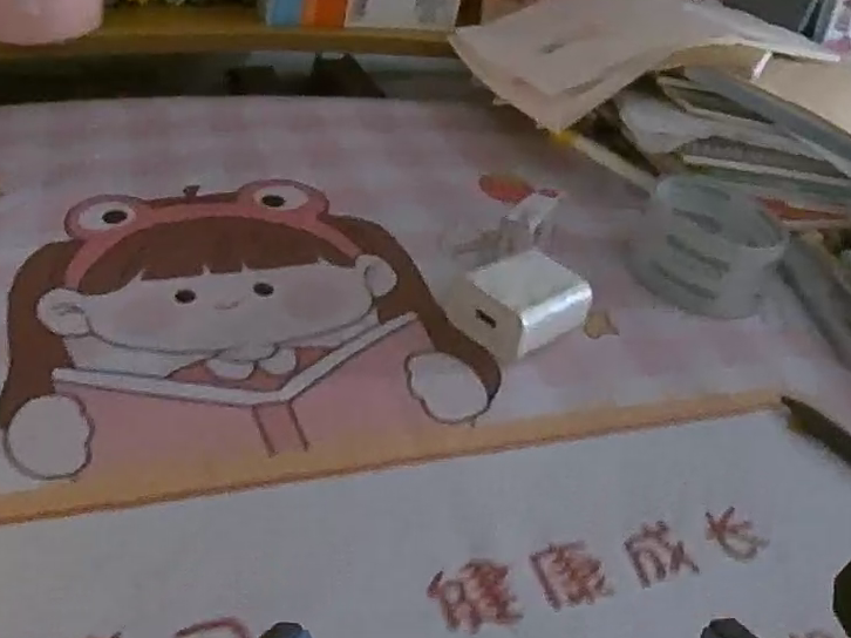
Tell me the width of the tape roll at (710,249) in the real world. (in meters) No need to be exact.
0.07 m
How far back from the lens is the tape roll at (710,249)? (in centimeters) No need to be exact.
44 cm
